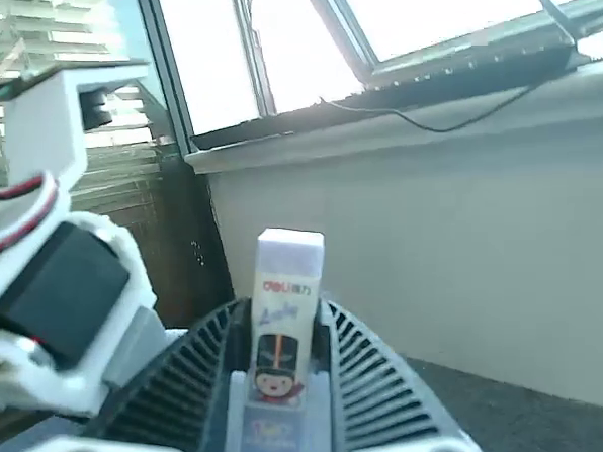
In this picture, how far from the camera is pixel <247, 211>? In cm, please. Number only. 59.5
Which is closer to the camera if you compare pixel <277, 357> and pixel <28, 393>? pixel <28, 393>
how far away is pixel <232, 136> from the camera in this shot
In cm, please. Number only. 50.9
